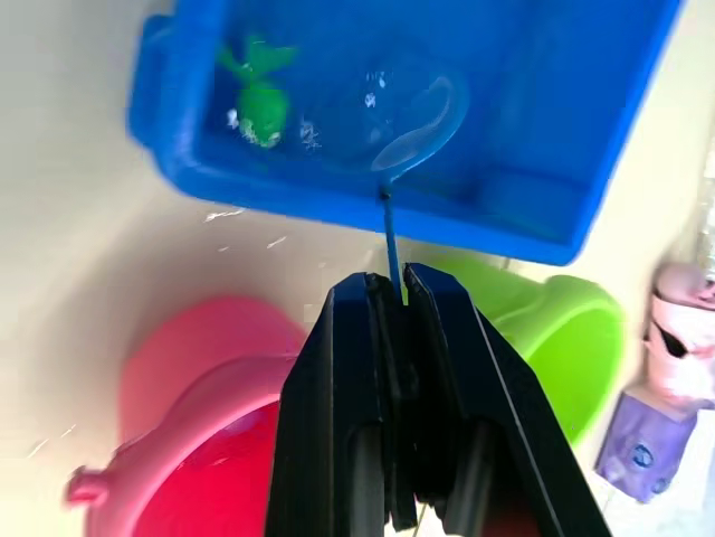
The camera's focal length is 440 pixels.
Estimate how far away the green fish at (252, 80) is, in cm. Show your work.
Physical size ~ 3.9 cm
Edge pixels: (246, 139), (258, 37)
Size in the image = sqrt((258 - 246)**2 + (139 - 37)**2) = 103 px
Distance = focal length * physical size / size in the image = 440 * 3.9 / 103 = 16.7 cm
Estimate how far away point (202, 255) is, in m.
0.205
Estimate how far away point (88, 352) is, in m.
0.195
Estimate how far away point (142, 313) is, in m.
0.201
